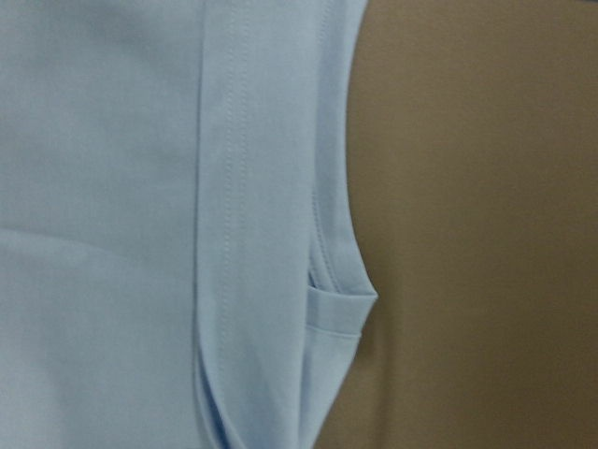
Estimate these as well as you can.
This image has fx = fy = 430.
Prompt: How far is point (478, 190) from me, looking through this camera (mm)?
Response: 208mm

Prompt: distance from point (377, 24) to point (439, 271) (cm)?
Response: 12.0cm

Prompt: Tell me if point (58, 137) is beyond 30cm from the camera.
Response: No

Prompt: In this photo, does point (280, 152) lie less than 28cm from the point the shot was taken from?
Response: Yes

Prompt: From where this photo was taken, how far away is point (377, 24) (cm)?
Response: 20.3cm

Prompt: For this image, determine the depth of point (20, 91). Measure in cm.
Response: 18.4cm

